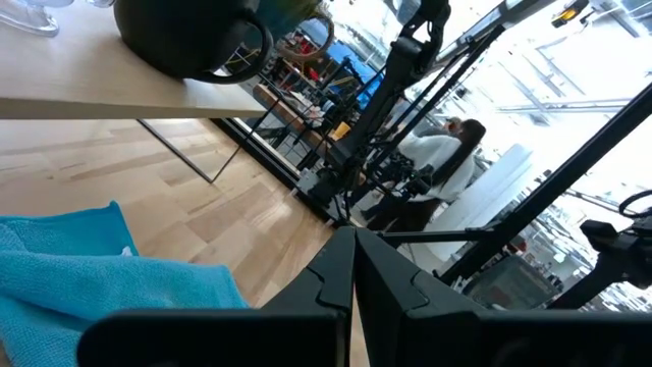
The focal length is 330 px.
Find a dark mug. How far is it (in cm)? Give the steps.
Location: (184, 35)
Edge pixels: (123, 41), (272, 41)
Span in the image = 272 - 123 = 149 px
True span ~ 12.5 cm
Depth = focal length * true span / span in the image = 330 * 12.5 / 149 = 27.7 cm
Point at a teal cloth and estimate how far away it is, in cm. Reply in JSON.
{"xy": [68, 281], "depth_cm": 22.2}
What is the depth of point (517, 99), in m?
3.98
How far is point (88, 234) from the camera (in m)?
0.28
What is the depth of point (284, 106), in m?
1.94
